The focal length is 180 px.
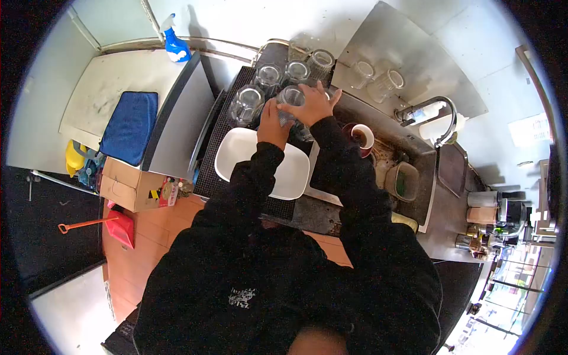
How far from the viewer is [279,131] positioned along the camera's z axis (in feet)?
1.305

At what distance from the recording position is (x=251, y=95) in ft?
1.321

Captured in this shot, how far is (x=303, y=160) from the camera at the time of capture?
1.600 feet

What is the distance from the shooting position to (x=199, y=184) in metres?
0.456

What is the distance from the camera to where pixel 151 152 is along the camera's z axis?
1.704 feet

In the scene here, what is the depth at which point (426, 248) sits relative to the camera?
0.569 m

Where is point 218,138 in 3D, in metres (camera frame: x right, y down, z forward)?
(-0.182, -0.129, 0.469)

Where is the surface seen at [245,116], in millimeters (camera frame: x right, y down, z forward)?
(-93, -168, 415)

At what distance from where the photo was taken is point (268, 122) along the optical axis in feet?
1.285

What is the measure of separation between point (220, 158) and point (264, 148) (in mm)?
113

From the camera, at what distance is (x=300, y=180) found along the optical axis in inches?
18.97

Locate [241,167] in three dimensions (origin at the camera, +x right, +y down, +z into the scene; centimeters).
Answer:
(-9.2, -3.8, 38.9)

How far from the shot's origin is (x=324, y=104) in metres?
0.355
